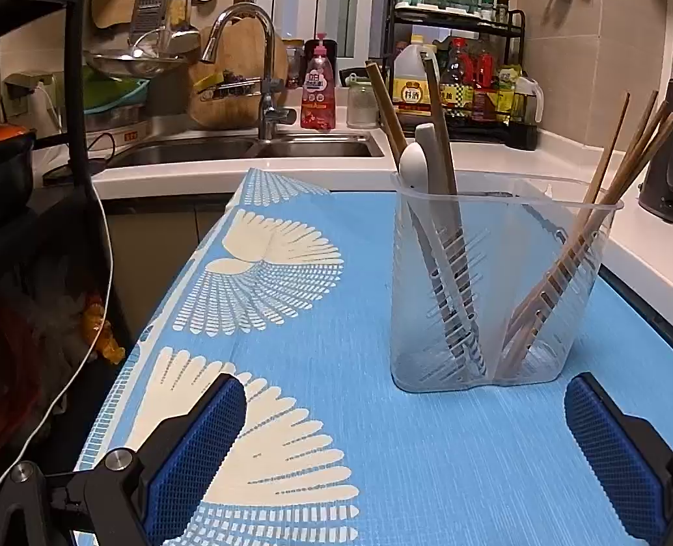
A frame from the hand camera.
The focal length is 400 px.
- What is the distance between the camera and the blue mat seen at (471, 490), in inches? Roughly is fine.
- Roughly 8in.
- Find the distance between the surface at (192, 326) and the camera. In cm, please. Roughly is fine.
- Roughly 34cm.
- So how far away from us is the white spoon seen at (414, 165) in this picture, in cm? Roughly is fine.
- Roughly 21cm.
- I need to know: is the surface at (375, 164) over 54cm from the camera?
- Yes.
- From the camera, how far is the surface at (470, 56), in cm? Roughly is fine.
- Roughly 96cm.
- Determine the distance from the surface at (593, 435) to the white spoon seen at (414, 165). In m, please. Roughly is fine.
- Roughly 0.17m.
